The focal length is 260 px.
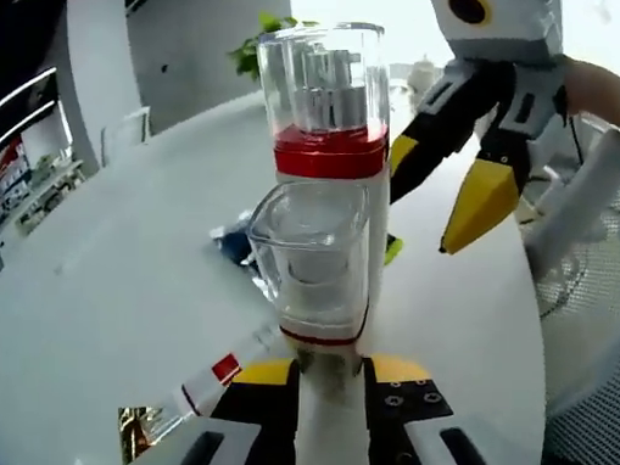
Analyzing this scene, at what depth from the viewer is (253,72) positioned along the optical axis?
2.471ft

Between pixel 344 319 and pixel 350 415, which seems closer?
pixel 344 319

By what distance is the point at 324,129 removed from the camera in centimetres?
7.5

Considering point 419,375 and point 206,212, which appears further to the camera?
point 206,212

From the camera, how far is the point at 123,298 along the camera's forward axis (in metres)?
0.21

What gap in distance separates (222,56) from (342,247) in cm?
270.2

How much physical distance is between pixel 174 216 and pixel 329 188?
11.90 inches

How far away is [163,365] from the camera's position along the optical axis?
0.492 ft

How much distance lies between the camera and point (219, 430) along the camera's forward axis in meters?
0.05

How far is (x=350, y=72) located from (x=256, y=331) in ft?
0.44

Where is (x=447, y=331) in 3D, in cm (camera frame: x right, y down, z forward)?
(9.3, 6.6, 14.8)

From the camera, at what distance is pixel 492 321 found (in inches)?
5.67

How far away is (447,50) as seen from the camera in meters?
1.43

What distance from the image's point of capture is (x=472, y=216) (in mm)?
94

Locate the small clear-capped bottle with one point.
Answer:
[318, 276]

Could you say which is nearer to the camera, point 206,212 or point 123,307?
point 123,307

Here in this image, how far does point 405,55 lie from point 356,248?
2186mm

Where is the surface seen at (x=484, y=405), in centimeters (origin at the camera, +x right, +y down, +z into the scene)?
(10.4, 10.3, 10.1)
